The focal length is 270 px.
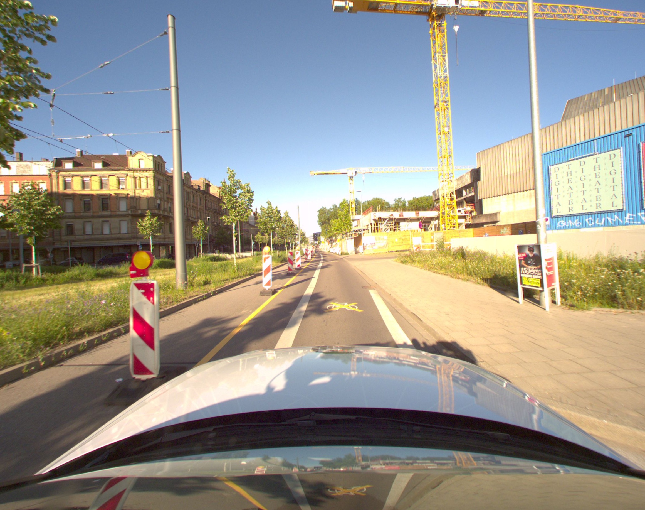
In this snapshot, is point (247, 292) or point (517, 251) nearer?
point (517, 251)

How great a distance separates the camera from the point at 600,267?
653 centimetres

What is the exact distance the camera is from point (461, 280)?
30.6 feet

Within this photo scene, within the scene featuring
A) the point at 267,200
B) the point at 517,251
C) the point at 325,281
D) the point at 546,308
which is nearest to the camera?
the point at 546,308

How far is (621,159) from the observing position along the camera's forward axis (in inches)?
714

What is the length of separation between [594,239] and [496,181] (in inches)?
1780

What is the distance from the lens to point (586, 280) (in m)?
6.09

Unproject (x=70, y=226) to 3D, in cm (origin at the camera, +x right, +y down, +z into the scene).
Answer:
(-4337, -487, 4771)

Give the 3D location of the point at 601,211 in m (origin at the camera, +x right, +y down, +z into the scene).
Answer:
(20.84, -3.19, 19.41)

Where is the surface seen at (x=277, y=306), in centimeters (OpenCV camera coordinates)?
(-117, 134, 729)

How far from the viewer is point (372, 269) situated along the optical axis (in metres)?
15.4

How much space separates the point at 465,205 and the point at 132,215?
217 ft

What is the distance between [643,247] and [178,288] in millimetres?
14330

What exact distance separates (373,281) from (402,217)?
4544cm

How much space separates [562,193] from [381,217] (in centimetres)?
3027

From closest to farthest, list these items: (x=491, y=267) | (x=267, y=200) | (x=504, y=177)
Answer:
1. (x=491, y=267)
2. (x=267, y=200)
3. (x=504, y=177)

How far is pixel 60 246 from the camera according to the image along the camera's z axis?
45.8 m

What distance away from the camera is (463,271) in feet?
32.7

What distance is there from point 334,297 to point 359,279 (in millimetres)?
4343

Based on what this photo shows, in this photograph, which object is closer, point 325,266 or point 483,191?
point 325,266

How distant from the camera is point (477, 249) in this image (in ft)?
50.9

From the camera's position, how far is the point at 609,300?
519cm

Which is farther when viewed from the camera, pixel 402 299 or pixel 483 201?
pixel 483 201
